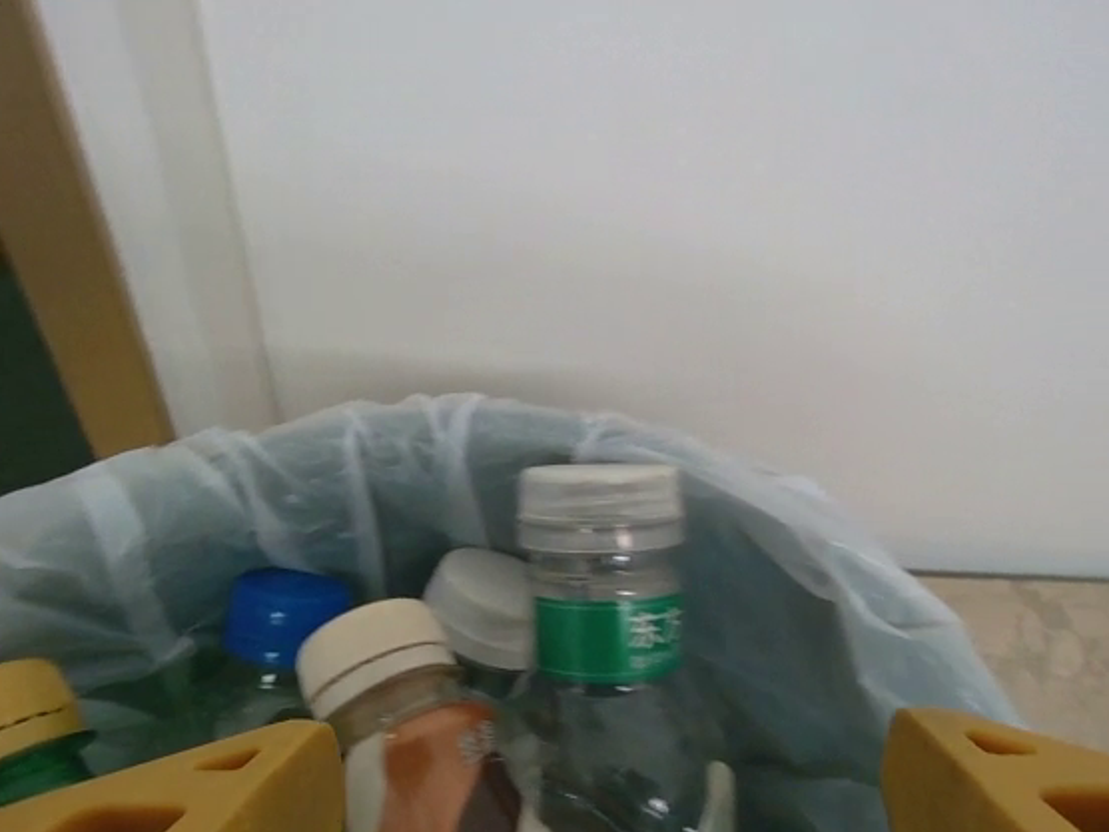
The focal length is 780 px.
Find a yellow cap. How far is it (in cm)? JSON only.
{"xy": [20, 699], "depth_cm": 14.1}
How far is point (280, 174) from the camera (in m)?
0.360
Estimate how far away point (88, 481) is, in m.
0.174
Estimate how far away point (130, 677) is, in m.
0.186
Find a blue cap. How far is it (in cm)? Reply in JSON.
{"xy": [278, 607], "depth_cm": 19.8}
